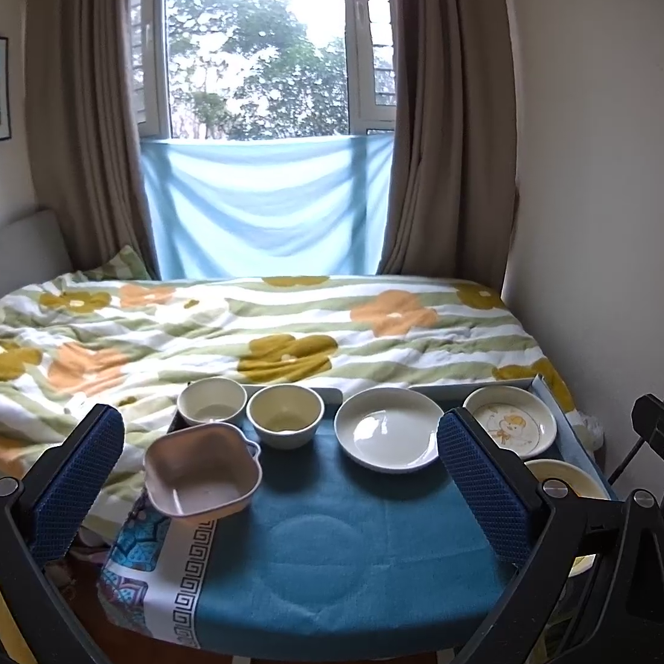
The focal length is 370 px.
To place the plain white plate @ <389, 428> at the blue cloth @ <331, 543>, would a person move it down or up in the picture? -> Down.
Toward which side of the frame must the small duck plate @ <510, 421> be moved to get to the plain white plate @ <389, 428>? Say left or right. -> Left.
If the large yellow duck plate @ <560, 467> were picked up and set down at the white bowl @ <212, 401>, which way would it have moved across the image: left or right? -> Left.
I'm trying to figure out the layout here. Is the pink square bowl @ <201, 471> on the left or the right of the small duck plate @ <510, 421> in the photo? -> Left.
